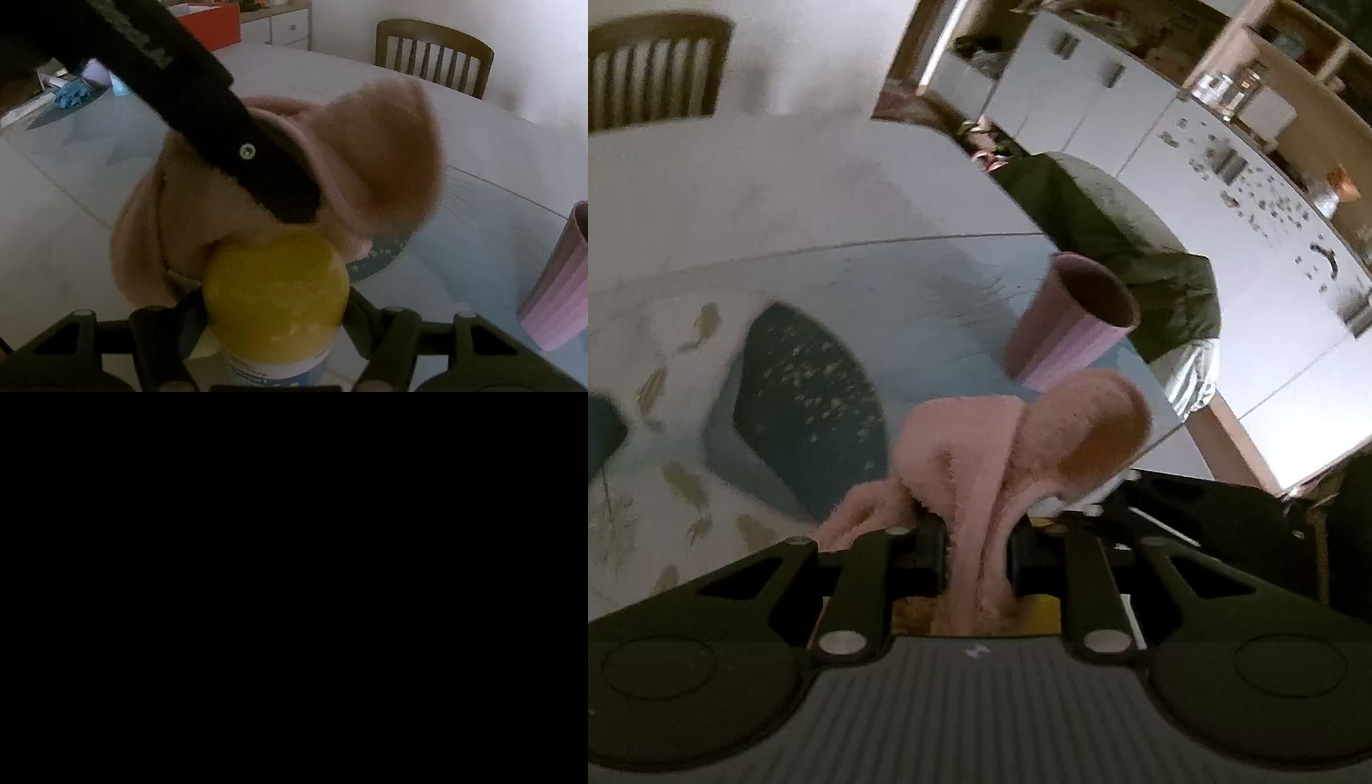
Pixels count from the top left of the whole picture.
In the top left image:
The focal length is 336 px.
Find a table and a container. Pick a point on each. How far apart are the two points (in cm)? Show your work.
Table: at (58, 223), depth ≈ 30.4 cm
Container: at (275, 300), depth ≈ 10.5 cm
Difference across the image ≈ 23.3 cm
Depth difference = 30.4 − 10.5 = 19.9 cm
Total distance = √(difference across the image² + depth difference²) = √(23.3² + 19.9²) = 30.6 cm
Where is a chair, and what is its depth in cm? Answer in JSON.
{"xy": [433, 52], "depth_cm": 106.5}
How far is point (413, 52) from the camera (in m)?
1.092
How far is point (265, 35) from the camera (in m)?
1.048
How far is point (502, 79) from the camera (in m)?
0.979
